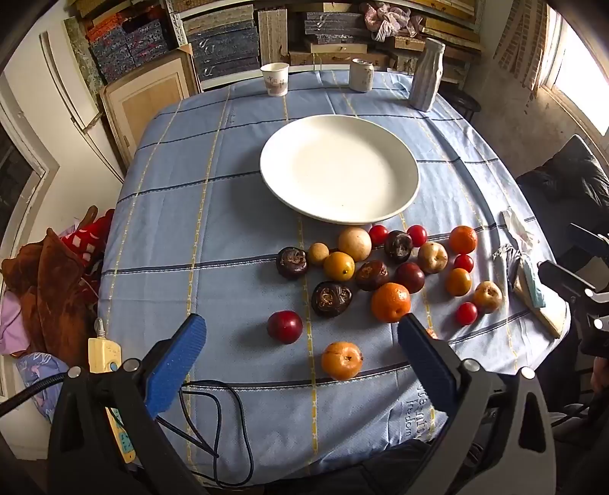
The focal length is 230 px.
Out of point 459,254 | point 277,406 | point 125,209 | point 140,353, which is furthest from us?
point 125,209

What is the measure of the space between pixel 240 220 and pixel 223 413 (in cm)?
26.8

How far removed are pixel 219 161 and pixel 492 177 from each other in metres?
0.575

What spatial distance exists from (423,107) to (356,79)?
0.191 metres

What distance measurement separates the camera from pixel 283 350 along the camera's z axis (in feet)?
0.843

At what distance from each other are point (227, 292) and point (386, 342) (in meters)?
0.211

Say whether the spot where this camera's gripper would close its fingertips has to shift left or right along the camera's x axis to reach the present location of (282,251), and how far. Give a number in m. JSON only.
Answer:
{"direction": "left", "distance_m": 0.022}

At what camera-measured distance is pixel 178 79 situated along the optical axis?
90.0cm

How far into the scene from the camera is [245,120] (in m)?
0.463

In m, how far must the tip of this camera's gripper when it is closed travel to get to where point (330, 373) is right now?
0.129

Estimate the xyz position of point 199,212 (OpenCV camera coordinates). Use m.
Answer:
(-0.164, -0.063, 0.350)

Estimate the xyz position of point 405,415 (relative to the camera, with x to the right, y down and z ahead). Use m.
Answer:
(0.122, 0.192, 0.204)

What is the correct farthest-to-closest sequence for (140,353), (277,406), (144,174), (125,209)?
1. (144,174)
2. (125,209)
3. (140,353)
4. (277,406)

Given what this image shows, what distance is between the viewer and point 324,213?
0.319 meters

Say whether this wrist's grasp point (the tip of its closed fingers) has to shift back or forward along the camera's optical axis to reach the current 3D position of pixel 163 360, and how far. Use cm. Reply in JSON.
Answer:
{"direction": "back", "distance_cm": 6.1}

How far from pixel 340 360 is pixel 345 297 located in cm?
7.3

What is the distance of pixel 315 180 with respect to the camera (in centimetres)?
35.6

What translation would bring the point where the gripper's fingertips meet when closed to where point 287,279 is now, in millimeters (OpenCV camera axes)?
(-18, 1, 166)

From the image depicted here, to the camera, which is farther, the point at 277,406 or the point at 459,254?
the point at 459,254

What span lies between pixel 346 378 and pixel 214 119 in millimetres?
585

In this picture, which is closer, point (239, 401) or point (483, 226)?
point (239, 401)

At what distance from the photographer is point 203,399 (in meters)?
0.226

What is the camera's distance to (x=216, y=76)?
1.061 metres

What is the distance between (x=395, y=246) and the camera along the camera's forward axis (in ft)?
0.924

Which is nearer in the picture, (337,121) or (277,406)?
(277,406)

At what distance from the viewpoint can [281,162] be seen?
36.7cm

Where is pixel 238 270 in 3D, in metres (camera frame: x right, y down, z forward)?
(-0.084, 0.026, 0.304)
